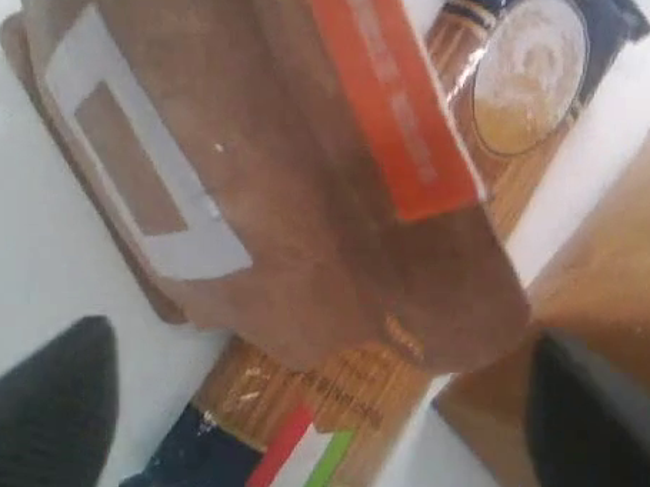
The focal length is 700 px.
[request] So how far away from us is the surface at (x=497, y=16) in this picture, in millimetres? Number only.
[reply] 287
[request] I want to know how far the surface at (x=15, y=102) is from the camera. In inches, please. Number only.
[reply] 10
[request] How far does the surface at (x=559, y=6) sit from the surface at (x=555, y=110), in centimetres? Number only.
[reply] 4
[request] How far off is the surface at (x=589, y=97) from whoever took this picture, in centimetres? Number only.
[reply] 31
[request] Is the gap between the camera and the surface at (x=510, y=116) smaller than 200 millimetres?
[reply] No.
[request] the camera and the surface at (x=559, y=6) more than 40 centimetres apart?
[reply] No.
